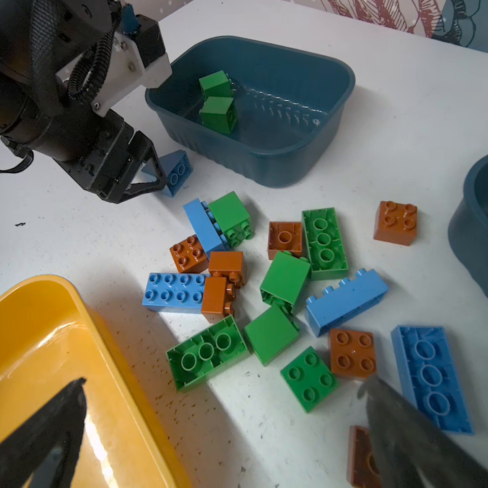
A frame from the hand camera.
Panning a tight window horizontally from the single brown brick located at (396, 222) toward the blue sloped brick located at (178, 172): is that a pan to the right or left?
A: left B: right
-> A
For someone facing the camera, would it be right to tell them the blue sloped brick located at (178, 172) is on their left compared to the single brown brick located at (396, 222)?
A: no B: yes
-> A
